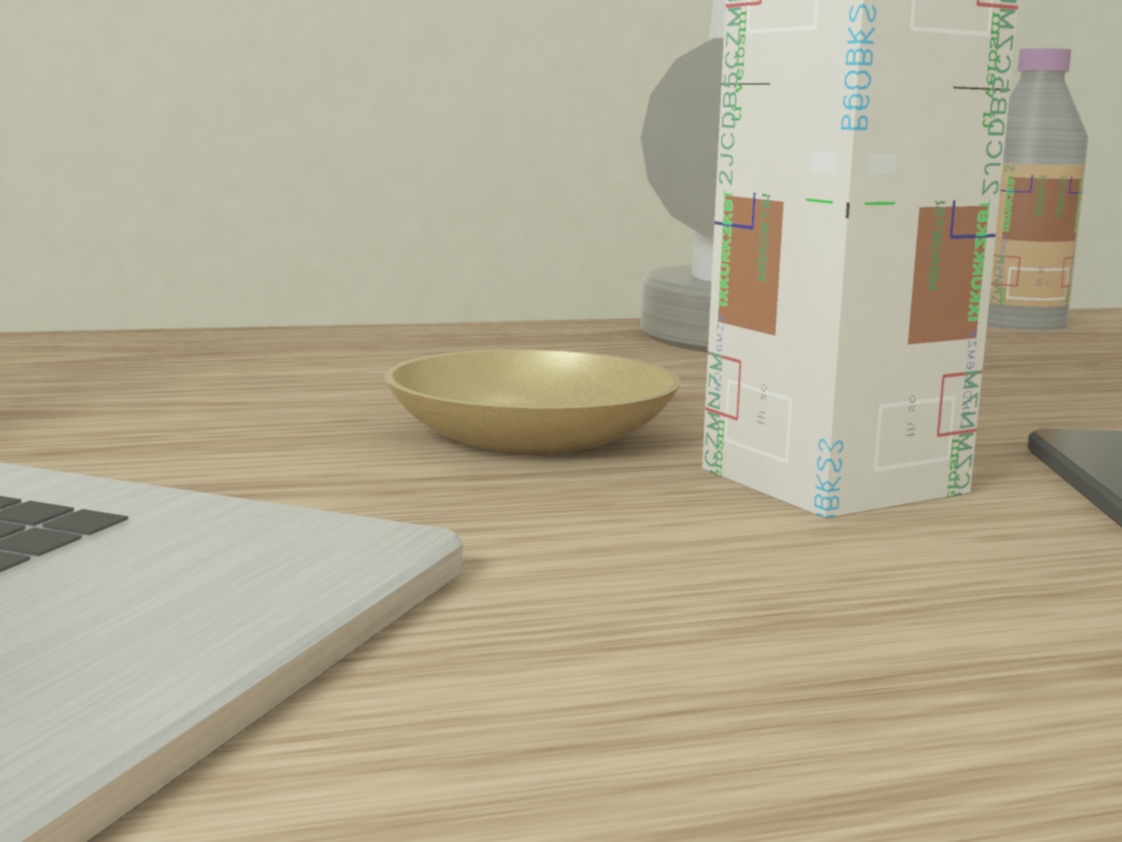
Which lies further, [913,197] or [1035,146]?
[1035,146]

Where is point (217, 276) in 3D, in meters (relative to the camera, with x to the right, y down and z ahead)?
(-0.774, -0.326, 2.995)

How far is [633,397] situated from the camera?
54.2 centimetres

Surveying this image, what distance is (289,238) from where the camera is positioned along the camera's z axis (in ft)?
10.03

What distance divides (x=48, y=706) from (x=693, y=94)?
1.744 feet

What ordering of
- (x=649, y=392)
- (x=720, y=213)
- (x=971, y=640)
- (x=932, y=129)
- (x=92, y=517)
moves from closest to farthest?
1. (x=971, y=640)
2. (x=92, y=517)
3. (x=932, y=129)
4. (x=720, y=213)
5. (x=649, y=392)

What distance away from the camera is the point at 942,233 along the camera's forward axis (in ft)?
1.41

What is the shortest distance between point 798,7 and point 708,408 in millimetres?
141

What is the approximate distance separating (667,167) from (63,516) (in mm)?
435

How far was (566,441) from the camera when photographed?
1.572 feet

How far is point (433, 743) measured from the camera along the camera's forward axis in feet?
0.89

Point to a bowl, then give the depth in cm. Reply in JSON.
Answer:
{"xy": [532, 387], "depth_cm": 56.5}

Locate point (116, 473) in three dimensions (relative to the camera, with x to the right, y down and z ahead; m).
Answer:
(-0.154, 0.018, 0.461)

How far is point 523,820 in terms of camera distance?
0.800 ft

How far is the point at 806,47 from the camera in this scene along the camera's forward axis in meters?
0.41

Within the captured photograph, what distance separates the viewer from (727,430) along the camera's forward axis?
1.538 feet

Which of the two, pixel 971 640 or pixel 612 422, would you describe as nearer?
pixel 971 640

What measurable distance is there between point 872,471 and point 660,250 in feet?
10.39
